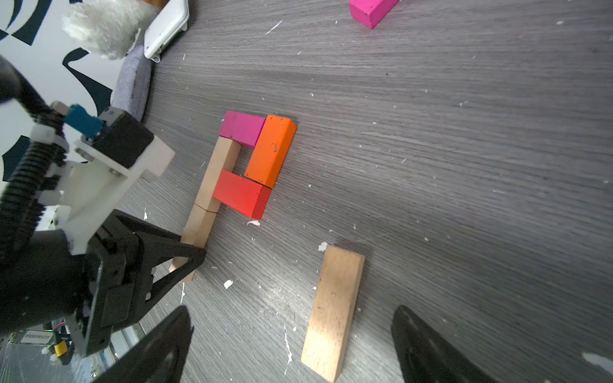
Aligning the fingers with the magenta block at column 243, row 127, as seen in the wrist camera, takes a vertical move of 2 in up.
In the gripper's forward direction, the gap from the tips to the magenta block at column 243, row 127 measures 6 in.
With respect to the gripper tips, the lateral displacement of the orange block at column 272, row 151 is 1 in left.
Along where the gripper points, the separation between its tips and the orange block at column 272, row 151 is 5 in.
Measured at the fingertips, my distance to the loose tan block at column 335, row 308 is 2 in.
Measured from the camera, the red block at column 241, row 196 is 8 in away.
